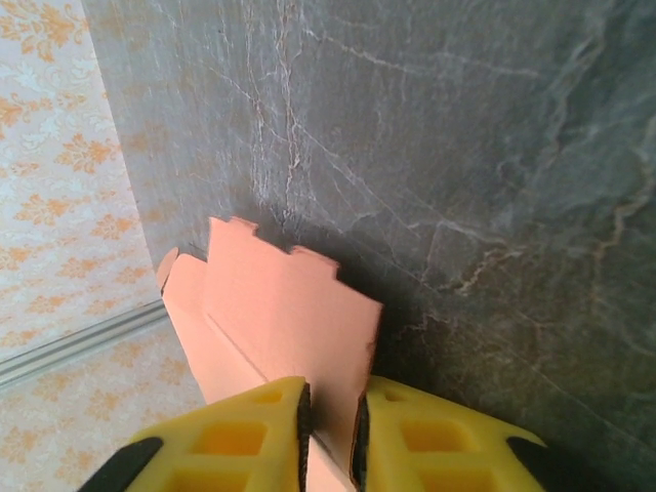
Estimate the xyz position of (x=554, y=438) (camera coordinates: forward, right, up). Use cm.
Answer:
(6.2, 3.5, -3.1)

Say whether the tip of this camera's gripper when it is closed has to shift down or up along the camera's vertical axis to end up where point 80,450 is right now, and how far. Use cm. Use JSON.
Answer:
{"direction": "down", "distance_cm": 30.6}

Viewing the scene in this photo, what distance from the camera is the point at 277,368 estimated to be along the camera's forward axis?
116 mm

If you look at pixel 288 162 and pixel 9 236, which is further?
pixel 9 236

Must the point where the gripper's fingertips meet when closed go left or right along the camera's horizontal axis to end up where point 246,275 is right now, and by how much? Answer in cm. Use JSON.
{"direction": "left", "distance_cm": 2.9}

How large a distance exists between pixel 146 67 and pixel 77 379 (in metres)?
0.698

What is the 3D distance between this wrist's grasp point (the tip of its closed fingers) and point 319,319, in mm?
17

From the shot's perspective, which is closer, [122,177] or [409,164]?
[409,164]

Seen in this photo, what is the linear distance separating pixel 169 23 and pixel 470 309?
5.88 inches

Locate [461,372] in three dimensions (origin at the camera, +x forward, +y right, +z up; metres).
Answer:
(0.076, 0.025, -0.025)

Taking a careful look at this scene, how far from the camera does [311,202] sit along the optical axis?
10.3 centimetres

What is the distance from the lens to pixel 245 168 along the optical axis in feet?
0.441

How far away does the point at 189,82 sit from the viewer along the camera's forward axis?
0.154m

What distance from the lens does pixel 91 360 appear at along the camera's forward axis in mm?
724

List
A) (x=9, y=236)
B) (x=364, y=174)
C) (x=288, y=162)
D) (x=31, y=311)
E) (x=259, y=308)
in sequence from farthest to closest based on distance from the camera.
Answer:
(x=31, y=311) > (x=9, y=236) > (x=259, y=308) > (x=288, y=162) > (x=364, y=174)

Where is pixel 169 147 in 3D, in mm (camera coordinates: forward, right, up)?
(223, -91, 53)

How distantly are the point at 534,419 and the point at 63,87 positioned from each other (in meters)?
0.444

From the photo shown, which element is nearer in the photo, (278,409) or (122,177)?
(278,409)

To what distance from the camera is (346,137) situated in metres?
0.080

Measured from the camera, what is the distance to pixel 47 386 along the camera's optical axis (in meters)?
0.687

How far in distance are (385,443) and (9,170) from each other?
19.25 inches

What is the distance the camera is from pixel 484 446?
0.060m

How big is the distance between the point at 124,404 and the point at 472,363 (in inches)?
30.93

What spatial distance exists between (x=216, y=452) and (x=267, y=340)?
53 millimetres

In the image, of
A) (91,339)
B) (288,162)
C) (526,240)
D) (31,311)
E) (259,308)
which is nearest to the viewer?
(526,240)

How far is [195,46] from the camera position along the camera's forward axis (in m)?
0.134

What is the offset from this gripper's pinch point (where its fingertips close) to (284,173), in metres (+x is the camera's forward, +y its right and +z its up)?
(0.017, -0.013, 0.054)
